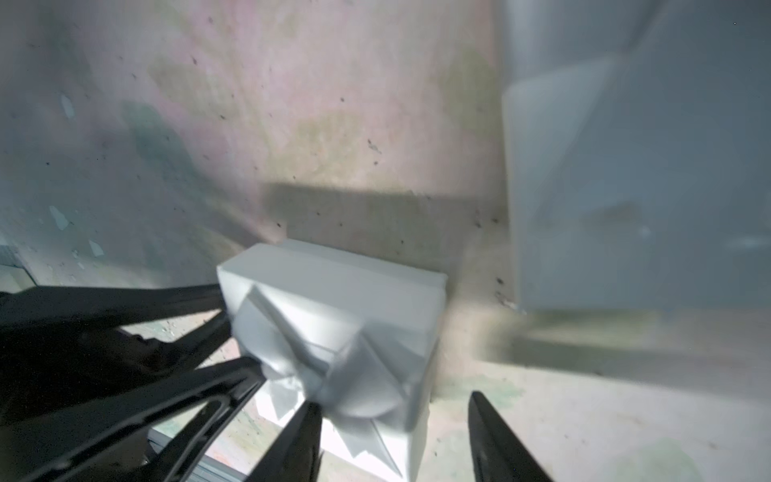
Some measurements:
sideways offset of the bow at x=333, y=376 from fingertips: 1.7 cm left.
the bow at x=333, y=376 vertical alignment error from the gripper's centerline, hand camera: 2.0 cm up.
